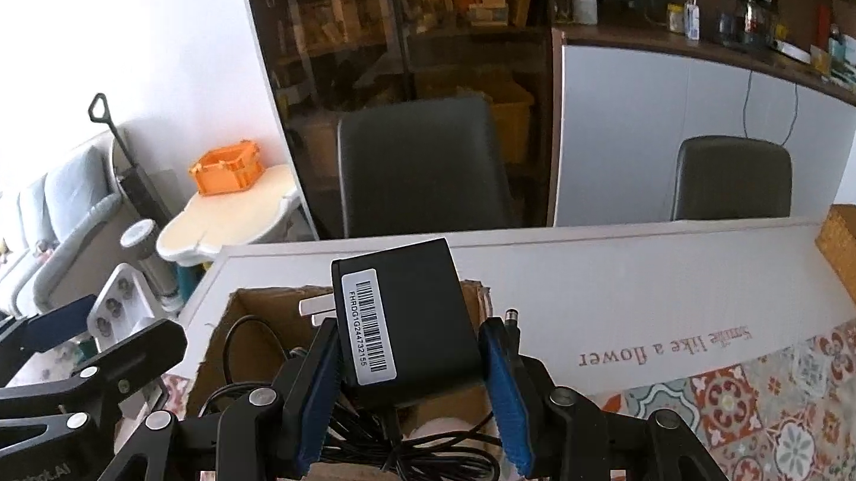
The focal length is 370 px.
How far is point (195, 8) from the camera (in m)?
1.13
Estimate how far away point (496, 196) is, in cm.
84.5
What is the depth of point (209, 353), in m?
0.26
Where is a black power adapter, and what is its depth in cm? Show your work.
Pixel: (407, 335)
Endpoints: (341, 339), (467, 312)
Size in pixels = √((467 - 341)² + (339 - 312)²) = 129 px
Physical size ≈ 3.8 cm
Depth = focal length · physical size / size in pixels = 370 · 3.8 / 129 = 10.9 cm
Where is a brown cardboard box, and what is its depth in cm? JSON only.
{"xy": [256, 360], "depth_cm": 33.1}
